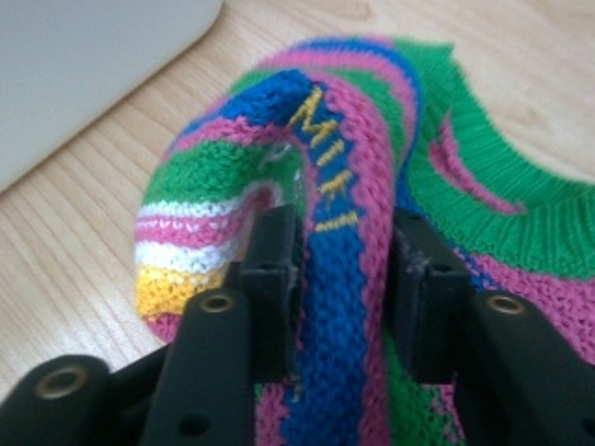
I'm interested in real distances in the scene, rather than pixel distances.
Input: How far is pixel (536, 30) to pixel (188, 329)?
Output: 7.6 inches.
Input: How far is the knit at (341, 231) to pixel (168, 54)?
Output: 5.2 inches.
Input: How far is pixel (26, 236) to pixel (179, 407)?
Output: 5.1 inches.
